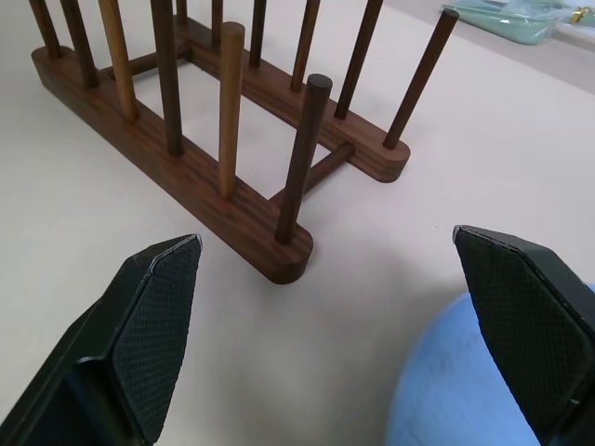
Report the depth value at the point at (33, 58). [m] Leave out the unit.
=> 0.22
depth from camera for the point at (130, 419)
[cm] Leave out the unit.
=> 6
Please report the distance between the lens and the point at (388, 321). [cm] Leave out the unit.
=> 16
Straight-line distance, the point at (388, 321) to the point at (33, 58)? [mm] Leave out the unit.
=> 251
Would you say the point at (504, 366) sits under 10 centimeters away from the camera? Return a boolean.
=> true
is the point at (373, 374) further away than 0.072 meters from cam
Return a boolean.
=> true
